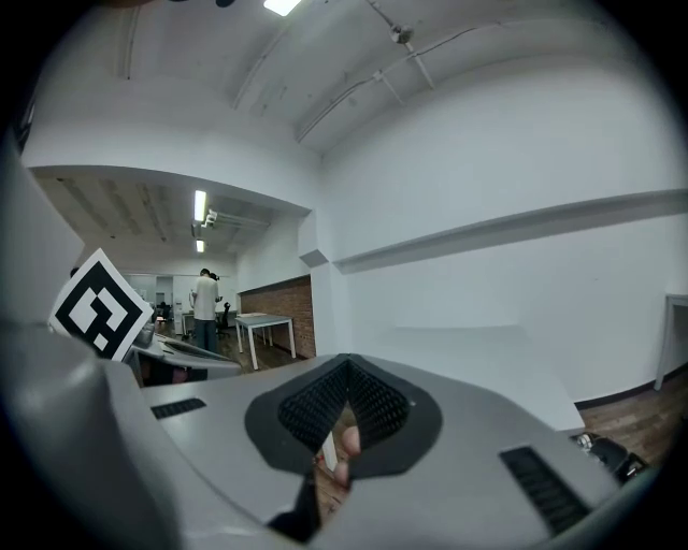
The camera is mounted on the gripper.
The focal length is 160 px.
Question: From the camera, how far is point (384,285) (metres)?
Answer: 1.558 m

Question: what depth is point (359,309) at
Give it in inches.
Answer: 69.5 in

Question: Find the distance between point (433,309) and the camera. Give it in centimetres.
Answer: 122.7 cm

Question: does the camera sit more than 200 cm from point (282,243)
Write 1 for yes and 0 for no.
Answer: 1

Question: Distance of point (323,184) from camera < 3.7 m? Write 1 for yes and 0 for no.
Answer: 1

